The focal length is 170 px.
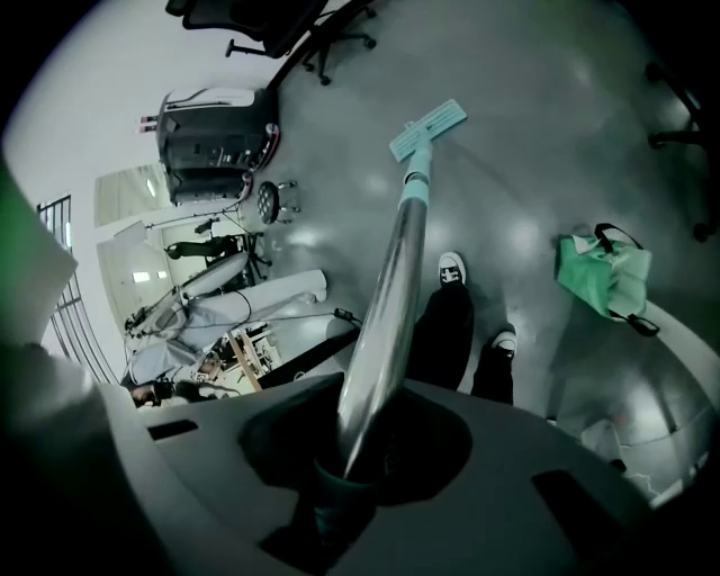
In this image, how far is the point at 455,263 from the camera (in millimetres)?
635

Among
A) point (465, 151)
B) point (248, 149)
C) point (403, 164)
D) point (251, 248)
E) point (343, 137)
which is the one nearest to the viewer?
point (465, 151)

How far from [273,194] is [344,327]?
1149 mm

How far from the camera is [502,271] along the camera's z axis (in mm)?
551

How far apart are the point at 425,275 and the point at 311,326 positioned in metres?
1.33

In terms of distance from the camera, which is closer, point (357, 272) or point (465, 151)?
point (465, 151)

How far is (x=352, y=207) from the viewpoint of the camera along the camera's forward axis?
36.71 inches

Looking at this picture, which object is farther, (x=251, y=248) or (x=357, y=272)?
(x=251, y=248)

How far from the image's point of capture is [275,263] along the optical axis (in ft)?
6.07

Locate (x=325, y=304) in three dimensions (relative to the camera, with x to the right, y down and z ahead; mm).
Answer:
(-287, 124, 1393)

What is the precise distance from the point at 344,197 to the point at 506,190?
818 millimetres

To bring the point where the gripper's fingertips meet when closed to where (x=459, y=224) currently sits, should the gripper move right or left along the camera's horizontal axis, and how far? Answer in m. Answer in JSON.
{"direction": "right", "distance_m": 0.414}

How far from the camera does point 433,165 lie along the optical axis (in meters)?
0.60

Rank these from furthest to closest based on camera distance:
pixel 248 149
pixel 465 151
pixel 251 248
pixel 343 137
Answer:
pixel 251 248 > pixel 248 149 > pixel 343 137 > pixel 465 151

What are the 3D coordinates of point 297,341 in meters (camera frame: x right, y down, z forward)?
(-0.832, 0.692, 2.134)

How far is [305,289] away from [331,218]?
1.655 feet

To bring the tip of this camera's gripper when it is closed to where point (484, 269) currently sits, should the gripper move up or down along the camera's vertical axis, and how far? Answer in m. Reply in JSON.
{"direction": "up", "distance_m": 0.134}

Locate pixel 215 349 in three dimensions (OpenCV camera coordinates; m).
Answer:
(-3.591, 1.488, 3.340)

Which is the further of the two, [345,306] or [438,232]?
[345,306]

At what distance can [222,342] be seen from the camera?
341.0 centimetres

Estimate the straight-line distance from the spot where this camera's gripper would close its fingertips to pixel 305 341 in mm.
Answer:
2029

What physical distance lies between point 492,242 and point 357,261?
0.72 m

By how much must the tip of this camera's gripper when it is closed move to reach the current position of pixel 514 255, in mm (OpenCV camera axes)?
(591, -180, 400)

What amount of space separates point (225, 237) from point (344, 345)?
191.0cm

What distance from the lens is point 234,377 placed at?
330.4 cm

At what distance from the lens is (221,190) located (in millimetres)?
1630

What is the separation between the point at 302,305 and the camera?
1.69m
